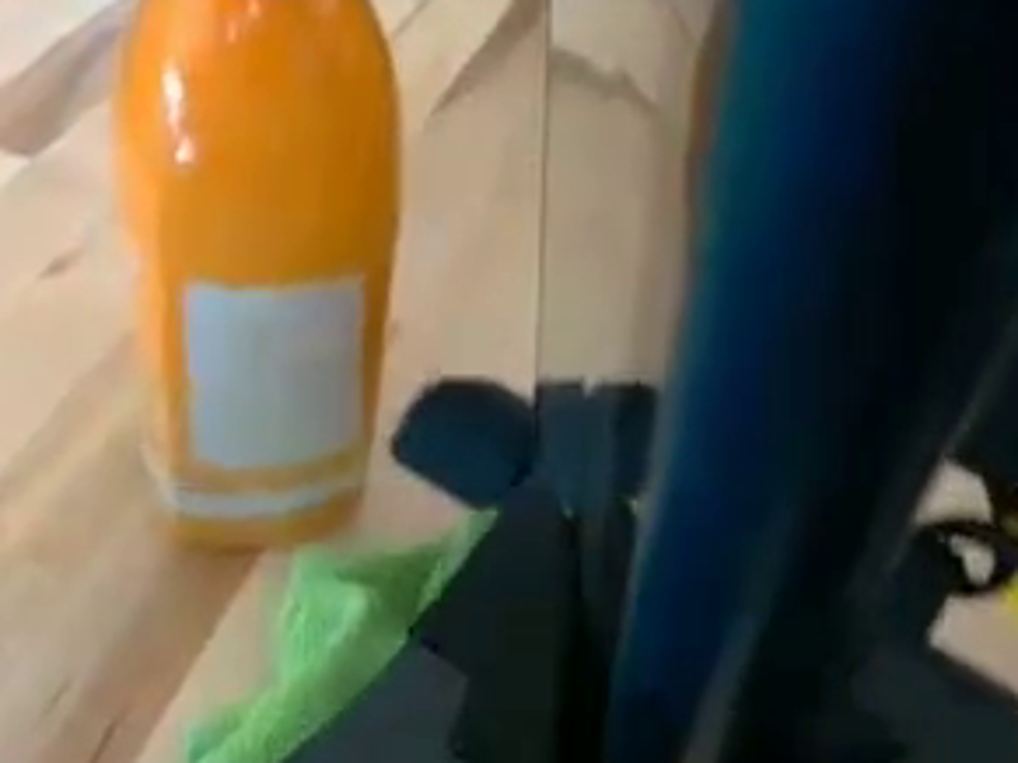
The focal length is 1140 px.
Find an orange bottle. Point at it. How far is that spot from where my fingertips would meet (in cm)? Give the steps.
Where the fingertips would meet: pixel (611, 543), depth ≈ 11.0 cm
Orange bottle: pixel (260, 173), depth ≈ 29.4 cm
Forward = object depth - fingertip depth = 29.4 - 11.0 = 18.4 cm
Right of the fingertips ≈ -7.4 cm
Down from the fingertips ≈ -6.4 cm
Total distance = √(forward² + right² + down²) = √(18.4² + (-7.4)² + (-6.4)²) = 20.8 cm
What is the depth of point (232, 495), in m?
0.372
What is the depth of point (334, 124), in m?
0.297
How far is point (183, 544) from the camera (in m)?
0.399
